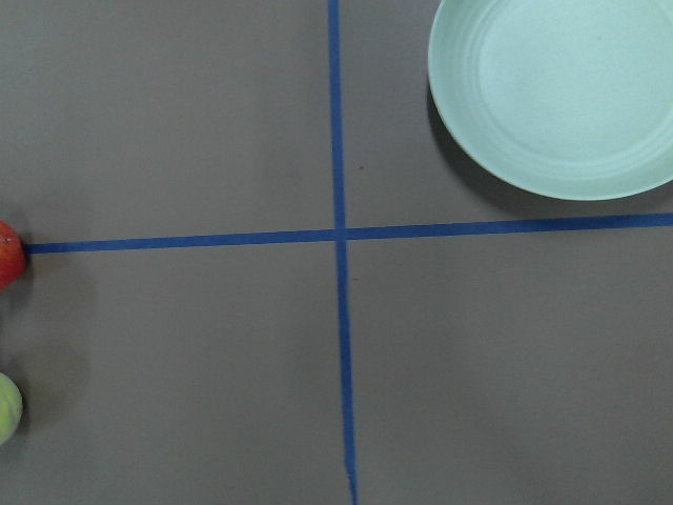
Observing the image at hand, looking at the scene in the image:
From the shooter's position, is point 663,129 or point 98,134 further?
point 98,134

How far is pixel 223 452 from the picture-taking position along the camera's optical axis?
0.44 metres

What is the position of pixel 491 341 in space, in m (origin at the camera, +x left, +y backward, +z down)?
(-0.126, -0.395, 0.074)

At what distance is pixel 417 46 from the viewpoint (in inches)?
16.54

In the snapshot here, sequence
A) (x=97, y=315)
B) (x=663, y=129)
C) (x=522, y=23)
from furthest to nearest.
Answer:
(x=97, y=315) > (x=522, y=23) > (x=663, y=129)

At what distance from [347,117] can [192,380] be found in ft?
0.91

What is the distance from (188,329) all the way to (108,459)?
5.87 inches

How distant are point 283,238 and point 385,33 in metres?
0.20

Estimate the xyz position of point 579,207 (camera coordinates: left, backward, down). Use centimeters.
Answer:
(-19.4, -38.7, -3.4)

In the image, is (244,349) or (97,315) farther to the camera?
(97,315)

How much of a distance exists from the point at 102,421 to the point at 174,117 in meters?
0.30

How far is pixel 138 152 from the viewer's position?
47.2 cm

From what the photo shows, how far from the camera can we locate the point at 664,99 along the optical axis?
1.221 feet

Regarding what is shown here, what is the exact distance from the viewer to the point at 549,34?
1.291ft

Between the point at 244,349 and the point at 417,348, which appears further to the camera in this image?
the point at 244,349

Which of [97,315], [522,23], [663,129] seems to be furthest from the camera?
[97,315]

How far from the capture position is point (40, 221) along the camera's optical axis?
0.49 m

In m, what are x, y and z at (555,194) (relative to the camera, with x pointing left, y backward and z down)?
(-0.164, -0.362, -0.042)

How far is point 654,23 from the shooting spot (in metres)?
0.38

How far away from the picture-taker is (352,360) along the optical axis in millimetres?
418

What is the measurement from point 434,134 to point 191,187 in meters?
0.23

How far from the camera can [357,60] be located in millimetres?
431

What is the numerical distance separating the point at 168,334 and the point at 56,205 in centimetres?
17.9
